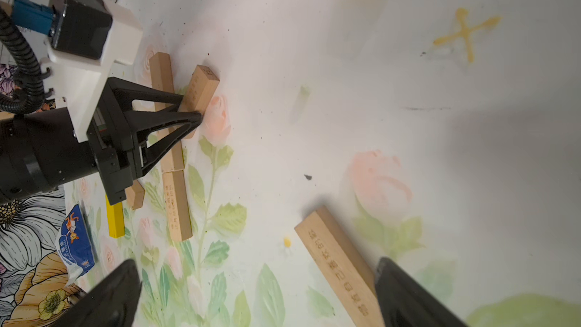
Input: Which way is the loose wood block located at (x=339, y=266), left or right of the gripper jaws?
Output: Right.
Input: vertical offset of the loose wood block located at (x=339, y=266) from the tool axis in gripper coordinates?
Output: Down by 6.0 cm.
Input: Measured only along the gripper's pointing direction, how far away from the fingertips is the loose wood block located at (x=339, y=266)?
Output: 4.4 cm.
